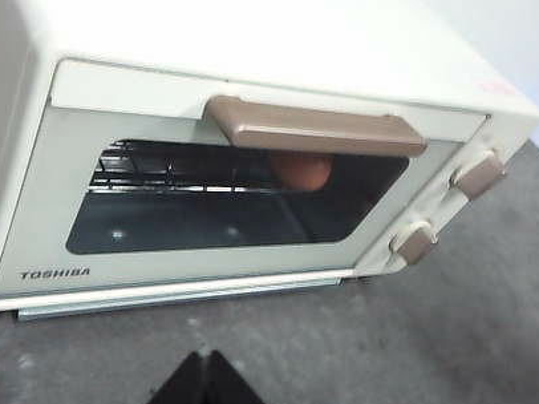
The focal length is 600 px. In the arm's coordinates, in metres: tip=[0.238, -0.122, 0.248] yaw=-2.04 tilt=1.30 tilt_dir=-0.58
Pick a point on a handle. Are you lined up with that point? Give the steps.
Handle: pixel (254, 125)
Where the gripper would land if lowered straight down: below the picture
Error right in the picture ≈ 0.033 m
Error up in the picture ≈ 0.166 m
Picture right, in the arm's axes = (cos(yaw), sin(yaw)) = (cos(-2.04), sin(-2.04)) = (-0.452, -0.892)
Picture up, in the arm's axes = (-sin(yaw), cos(yaw)) = (0.892, -0.452)
Move = error right × picture right + error up × picture up = 0.033 × (-0.452, -0.892) + 0.166 × (0.892, -0.452) = (0.133, -0.104) m
Target = tip + move = (0.238, -0.122) + (0.133, -0.104) = (0.371, -0.226) m
Distance to move = √(0.133² + (-0.104)²) = 0.169 m
Lined up (within 0.02 m)? 0.169 ≥ 0.02, so no
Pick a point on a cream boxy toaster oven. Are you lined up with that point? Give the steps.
Cream boxy toaster oven: pixel (189, 102)
Where the gripper would land if lowered straight down: below the picture
Error right in the picture ≈ 0.002 m
Error up in the picture ≈ 0.175 m
Picture right, in the arm's axes = (cos(yaw), sin(yaw)) = (cos(-2.04), sin(-2.04)) = (-0.452, -0.892)
Picture up, in the arm's axes = (-sin(yaw), cos(yaw)) = (0.892, -0.452)
Move = error right × picture right + error up × picture up = 0.002 × (-0.452, -0.892) + 0.175 × (0.892, -0.452) = (0.155, -0.081) m
Target = tip + move = (0.238, -0.122) + (0.155, -0.081) = (0.393, -0.203) m
Distance to move = √(0.155² + (-0.081)²) = 0.175 m
Lined up (within 0.02 m)? 0.175 ≥ 0.02, so no
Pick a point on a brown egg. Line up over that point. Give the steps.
Brown egg: pixel (304, 172)
Where the gripper would land if lowered straight down: below the picture
Error right in the picture ≈ 0.095 m
Error up in the picture ≈ 0.237 m
Picture right, in the arm's axes = (cos(yaw), sin(yaw)) = (cos(-2.04), sin(-2.04)) = (-0.452, -0.892)
Picture up, in the arm's axes = (-sin(yaw), cos(yaw)) = (0.892, -0.452)
Move = error right × picture right + error up × picture up = 0.095 × (-0.452, -0.892) + 0.237 × (0.892, -0.452) = (0.168, -0.192) m
Target = tip + move = (0.238, -0.122) + (0.168, -0.192) = (0.406, -0.314) m
Distance to move = √(0.168² + (-0.192)²) = 0.255 m
Lined up before the move (within 0.02 m)? 0.255 ≥ 0.02, so no
